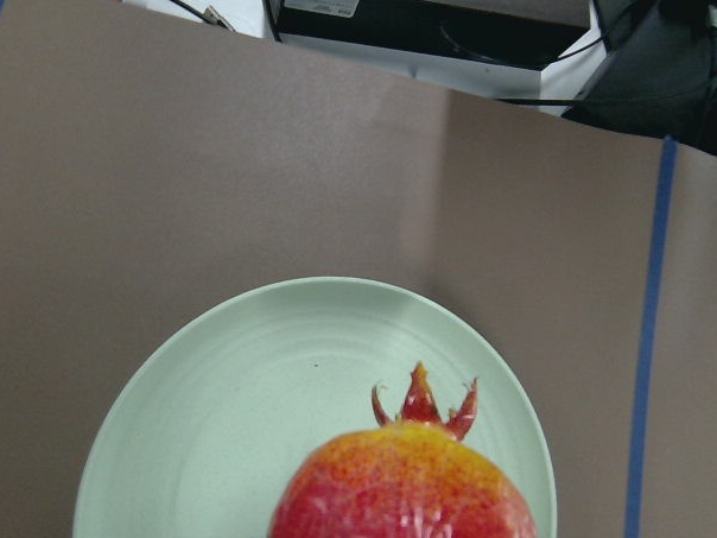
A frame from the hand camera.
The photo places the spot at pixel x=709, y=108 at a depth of 46.5 cm.
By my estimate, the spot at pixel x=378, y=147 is 31.9 cm from the camera.
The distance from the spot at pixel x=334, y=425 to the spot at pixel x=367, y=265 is 8.9 cm.
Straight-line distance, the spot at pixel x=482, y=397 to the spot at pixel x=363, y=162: 14.7 cm.
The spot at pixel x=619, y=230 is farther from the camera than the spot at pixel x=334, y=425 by 6.1 cm.
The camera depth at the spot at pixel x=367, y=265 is 30.9 cm.
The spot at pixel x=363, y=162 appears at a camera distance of 31.6 cm.
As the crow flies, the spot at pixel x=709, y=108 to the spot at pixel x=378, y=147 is 32.9 cm.
